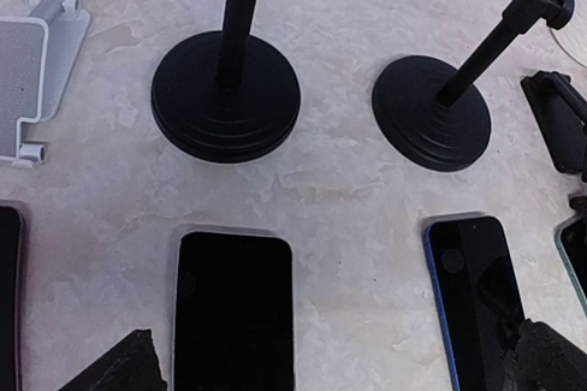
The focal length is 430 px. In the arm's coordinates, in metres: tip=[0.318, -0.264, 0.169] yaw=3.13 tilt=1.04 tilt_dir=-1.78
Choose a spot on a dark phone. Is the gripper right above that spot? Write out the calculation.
Dark phone: at (233, 345)
Where the gripper would land: (254, 368)
Offset right in the picture ≈ -0.012 m
Offset up in the picture ≈ 0.014 m
Picture right, in the arm's axes = (cos(yaw), sin(yaw)) = (cos(3.13), sin(3.13)) = (-1.000, 0.012)
Picture up, in the arm's axes = (-sin(yaw), cos(yaw)) = (-0.012, -1.000)
Move = offset right * picture right + offset up * picture up = -0.012 * (-1.000, 0.012) + 0.014 * (-0.012, -1.000) = (0.012, -0.014) m
Target = tip + move = (0.318, -0.264) + (0.012, -0.014) = (0.330, -0.278) m
Distance to move = sqrt(0.012^2 + (-0.014)^2) = 0.018 m
Lined up (within 0.02 m)? 0.018 < 0.02, so yes
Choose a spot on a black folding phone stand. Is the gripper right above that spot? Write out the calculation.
Black folding phone stand: at (226, 89)
Where the gripper would land: (254, 368)
Offset right in the picture ≈ -0.033 m
Offset up in the picture ≈ 0.184 m
Picture right, in the arm's axes = (cos(yaw), sin(yaw)) = (cos(3.13), sin(3.13)) = (-1.000, 0.012)
Picture up, in the arm's axes = (-sin(yaw), cos(yaw)) = (-0.012, -1.000)
Move = offset right * picture right + offset up * picture up = -0.033 * (-1.000, 0.012) + 0.184 * (-0.012, -1.000) = (0.031, -0.184) m
Target = tip + move = (0.318, -0.264) + (0.031, -0.184) = (0.349, -0.448) m
Distance to move = sqrt(0.031^2 + (-0.184)^2) = 0.187 m
Lined up (within 0.02 m)? 0.187 >= 0.02, so no
